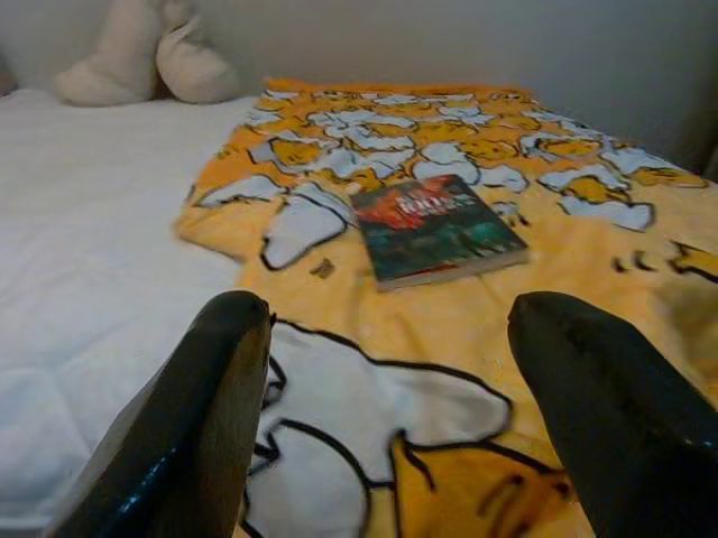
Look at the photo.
<question>Let me know the depth of the point at (242, 249).
Options: 31.7 cm | 48.4 cm</question>
<answer>48.4 cm</answer>
<question>Let me know the depth of the point at (473, 498).
Options: 30.1 cm | 98.0 cm | 54.3 cm</question>
<answer>30.1 cm</answer>
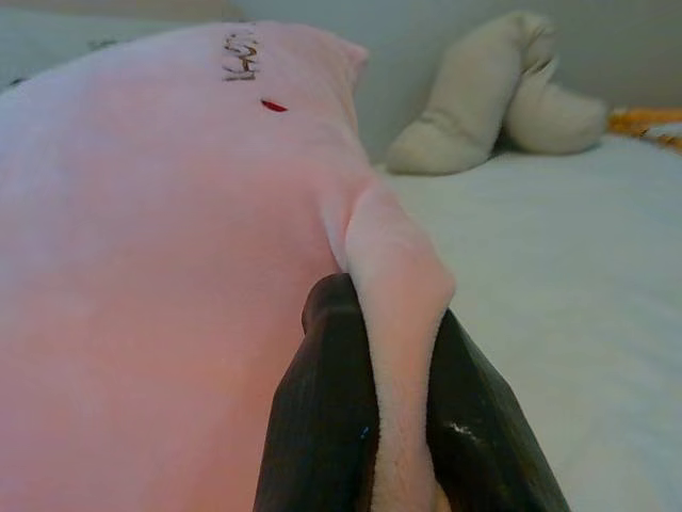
<question>Let me know the depth of the point at (559, 118).
Options: 286.3 cm | 49.5 cm | 159.5 cm | 88.9 cm</question>
<answer>88.9 cm</answer>
<question>Let me know the depth of the point at (278, 235).
Options: 11.2 cm | 6.0 cm</question>
<answer>11.2 cm</answer>
